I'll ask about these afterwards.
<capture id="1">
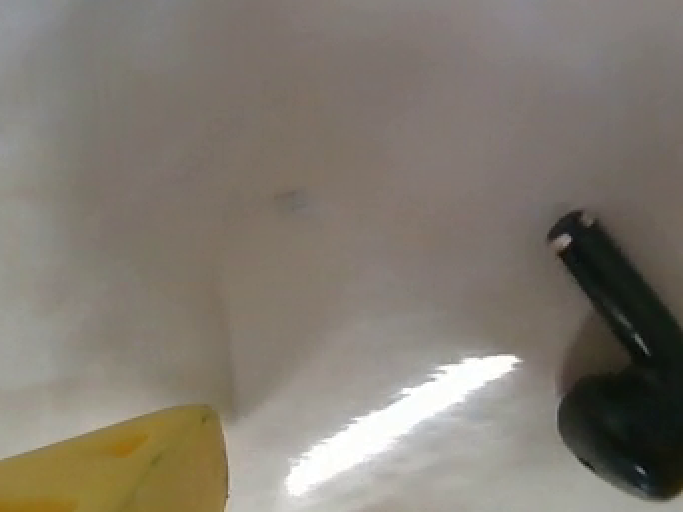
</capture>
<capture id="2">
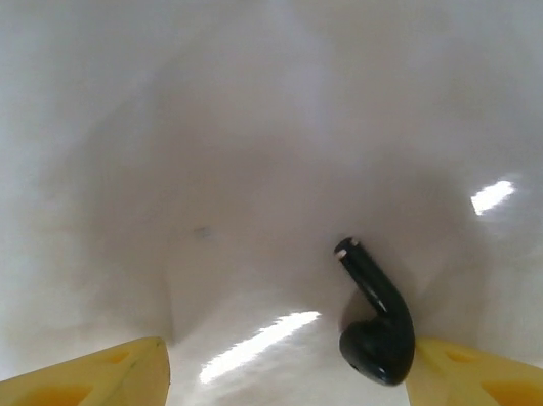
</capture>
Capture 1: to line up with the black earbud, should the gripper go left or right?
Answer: right
